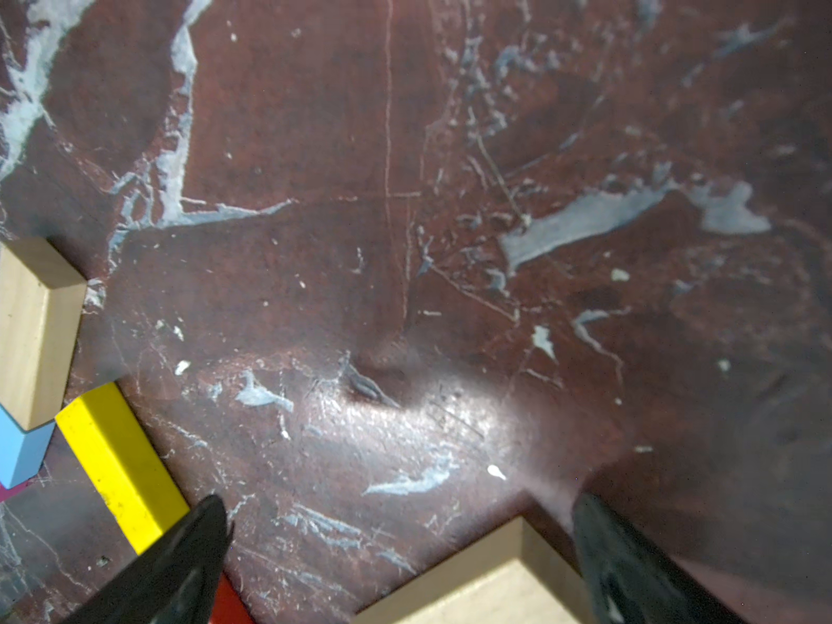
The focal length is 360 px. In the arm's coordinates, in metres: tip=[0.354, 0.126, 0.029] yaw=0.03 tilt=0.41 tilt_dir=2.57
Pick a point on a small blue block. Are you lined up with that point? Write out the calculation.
Small blue block: pixel (12, 450)
Spot straight below the gripper: (420, 467)
Offset right in the picture ≈ -0.219 m
Offset up in the picture ≈ -0.041 m, ignoring height (the point only appears above the landing spot because of the viewpoint)
Picture right, in the arm's axes = (cos(yaw), sin(yaw)) = (cos(0.03), sin(0.03)) = (1.000, 0.030)
Picture up, in the arm's axes = (-sin(yaw), cos(yaw)) = (-0.030, 1.000)
Move = offset right × picture right + offset up × picture up = -0.219 × (1.000, 0.030) + (-0.041) × (-0.030, 1.000) = (-0.218, -0.048) m
New position = tip + move = (0.354, 0.126) + (-0.218, -0.048) = (0.136, 0.078) m
Distance to move = √((-0.218)² + (-0.048)²) = 0.223 m
Lined up (within 0.02 m)? 0.223 ≥ 0.02, so no
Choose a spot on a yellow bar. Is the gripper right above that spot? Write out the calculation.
Yellow bar: pixel (100, 426)
Spot straight below the gripper: (420, 467)
Offset right in the picture ≈ -0.138 m
Offset up in the picture ≈ -0.010 m, ignoring height (the point only appears above the landing spot because of the viewpoint)
Picture right, in the arm's axes = (cos(yaw), sin(yaw)) = (cos(0.03), sin(0.03)) = (1.000, 0.030)
Picture up, in the arm's axes = (-sin(yaw), cos(yaw)) = (-0.030, 1.000)
Move = offset right × picture right + offset up × picture up = -0.138 × (1.000, 0.030) + (-0.010) × (-0.030, 1.000) = (-0.138, -0.014) m
New position = tip + move = (0.354, 0.126) + (-0.138, -0.014) = (0.216, 0.112) m
Distance to move = √((-0.138)² + (-0.014)²) = 0.139 m
Lined up (within 0.02 m)? 0.139 ≥ 0.02, so no
